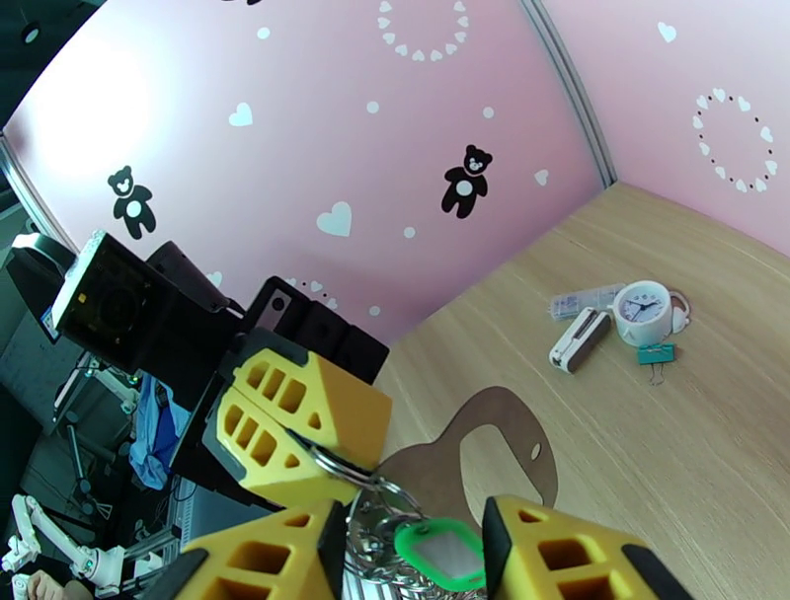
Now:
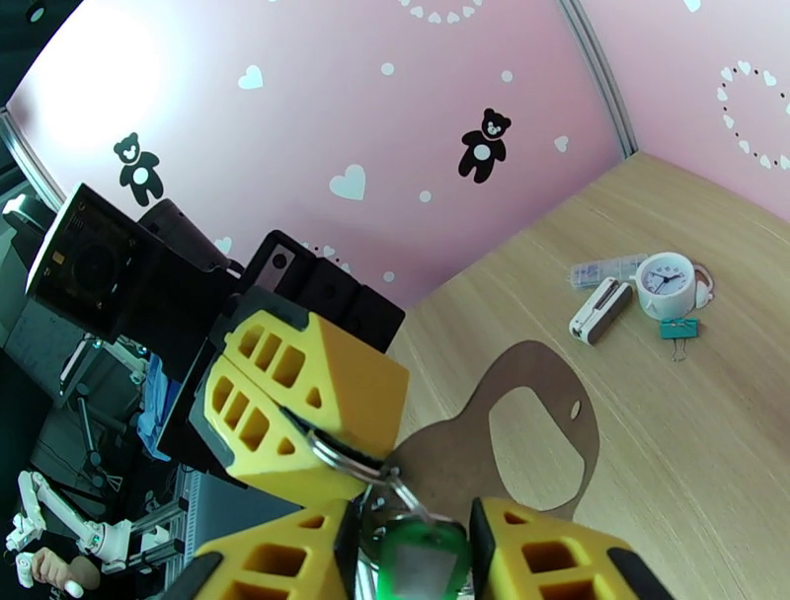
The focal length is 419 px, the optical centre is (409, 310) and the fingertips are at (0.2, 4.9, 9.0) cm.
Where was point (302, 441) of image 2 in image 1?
[306, 456]
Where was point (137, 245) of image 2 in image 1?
[152, 287]
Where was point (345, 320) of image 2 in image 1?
[336, 356]
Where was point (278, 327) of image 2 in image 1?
[282, 363]
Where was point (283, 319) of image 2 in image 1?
[286, 356]
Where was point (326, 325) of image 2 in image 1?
[323, 362]
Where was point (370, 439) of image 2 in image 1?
[361, 453]
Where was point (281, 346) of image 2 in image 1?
[285, 379]
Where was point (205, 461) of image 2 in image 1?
[214, 480]
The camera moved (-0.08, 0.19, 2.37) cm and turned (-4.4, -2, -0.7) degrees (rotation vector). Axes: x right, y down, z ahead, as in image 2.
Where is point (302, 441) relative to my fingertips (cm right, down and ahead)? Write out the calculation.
In image 1: (306, 456)
Lens distortion: too large to triangulate
Estimated depth ≈ 9.0 cm
Right of the camera ≈ -2.5 cm
Down from the camera ≈ 3.0 cm
From the fingertips = (right, down, depth) − fingertips = (-2.5, 3.0, 9.0) − (0.2, 4.9, 9.0) = (-2.7, -1.9, 0.0) cm
Between the fingers? maybe
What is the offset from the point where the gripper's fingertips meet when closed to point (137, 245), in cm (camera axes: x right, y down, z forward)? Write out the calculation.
In image 1: (152, 287)
Lens distortion: too large to triangulate
Estimated depth ≈ 11.6 cm
Right of the camera ≈ -9.2 cm
Down from the camera ≈ -2.2 cm
From the fingertips = (right, down, depth) − fingertips = (-9.2, -2.2, 11.6) − (0.2, 4.9, 9.0) = (-9.4, -7.1, 2.6) cm
Between the fingers? no
